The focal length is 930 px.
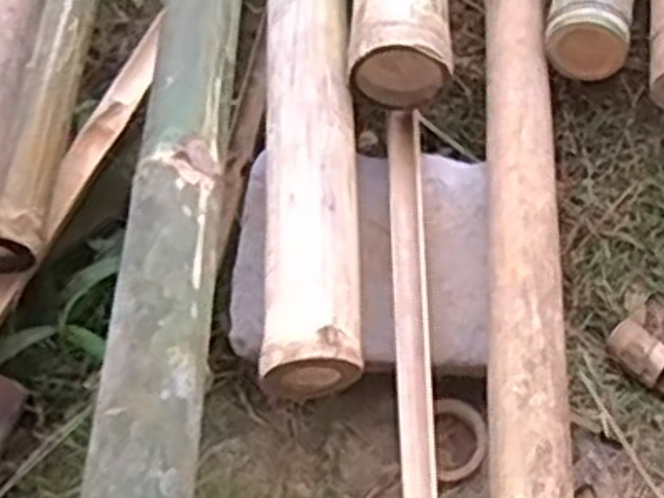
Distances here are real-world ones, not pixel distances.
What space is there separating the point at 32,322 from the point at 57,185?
0.359 ft

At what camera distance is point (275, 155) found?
699mm

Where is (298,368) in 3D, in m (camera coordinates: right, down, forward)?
(-0.018, 0.076, 0.627)

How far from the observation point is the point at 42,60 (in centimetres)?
80.8

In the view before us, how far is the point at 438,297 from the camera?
2.403 feet

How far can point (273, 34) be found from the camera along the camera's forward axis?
0.760 meters

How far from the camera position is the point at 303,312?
634 mm

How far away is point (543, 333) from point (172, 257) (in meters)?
0.252

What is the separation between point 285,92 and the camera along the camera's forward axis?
28.51 inches

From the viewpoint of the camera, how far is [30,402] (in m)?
0.807

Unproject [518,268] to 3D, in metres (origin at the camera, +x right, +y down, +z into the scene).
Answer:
(0.131, 0.014, 0.652)

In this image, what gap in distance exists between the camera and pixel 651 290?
30.14 inches

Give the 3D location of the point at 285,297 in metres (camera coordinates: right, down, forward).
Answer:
(-0.028, 0.031, 0.644)

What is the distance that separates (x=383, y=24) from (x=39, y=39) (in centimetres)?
29.1

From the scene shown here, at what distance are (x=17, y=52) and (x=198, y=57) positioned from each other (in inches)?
5.39

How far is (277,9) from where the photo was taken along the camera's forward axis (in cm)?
76.9
